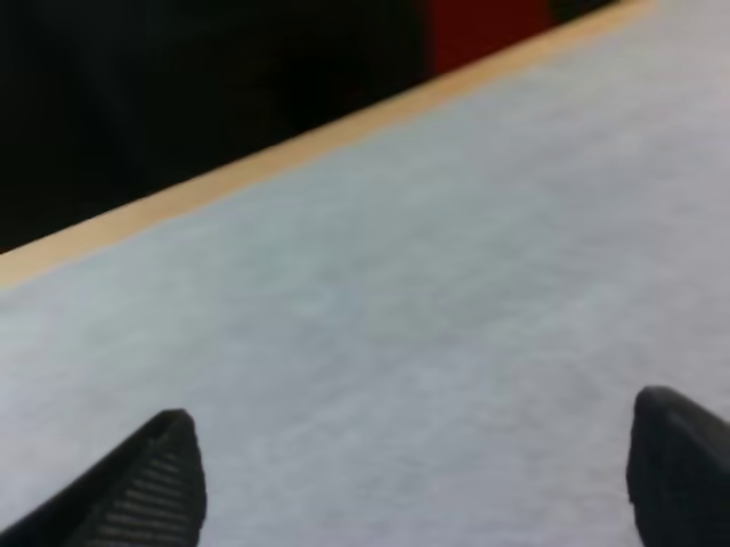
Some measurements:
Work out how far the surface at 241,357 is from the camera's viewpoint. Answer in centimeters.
47.0
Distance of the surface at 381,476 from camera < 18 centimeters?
no
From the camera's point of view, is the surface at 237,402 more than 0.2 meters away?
yes
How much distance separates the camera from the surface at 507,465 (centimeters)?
40.1
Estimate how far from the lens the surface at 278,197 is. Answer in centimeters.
57.1
